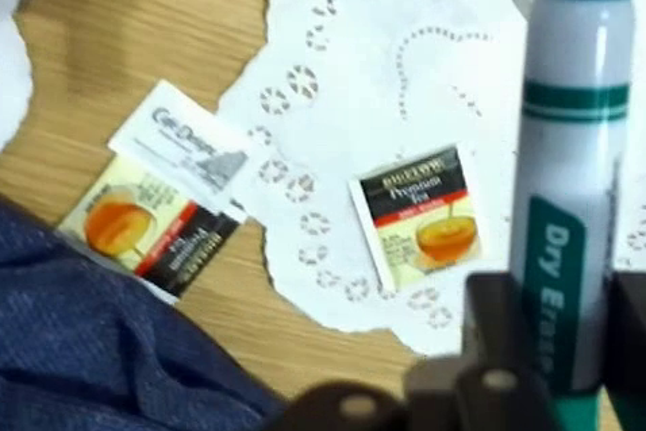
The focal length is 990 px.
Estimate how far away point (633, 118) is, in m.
0.454
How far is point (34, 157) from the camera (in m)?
0.410
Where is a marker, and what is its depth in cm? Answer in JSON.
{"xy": [583, 161], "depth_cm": 15.6}
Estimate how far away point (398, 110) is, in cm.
42.9
